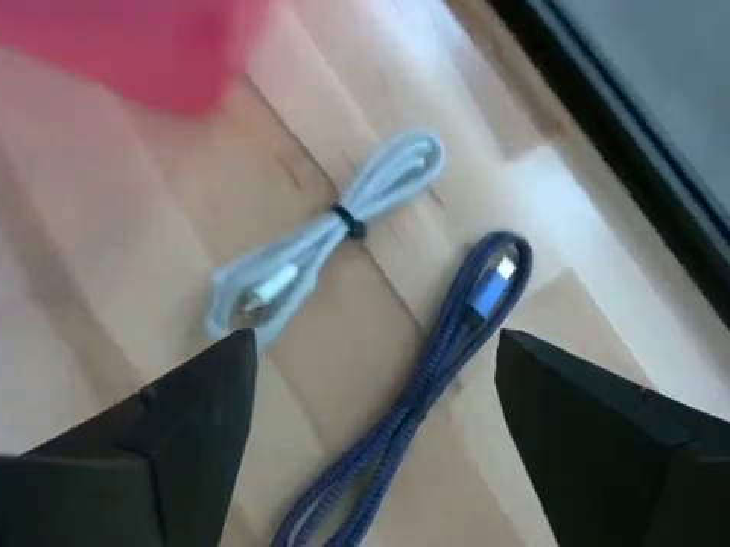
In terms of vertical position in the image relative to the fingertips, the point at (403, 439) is further down.
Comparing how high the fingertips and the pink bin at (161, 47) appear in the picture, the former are lower.
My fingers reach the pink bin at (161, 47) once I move 0.085 m left, 0.070 m up and 0.128 m forward.
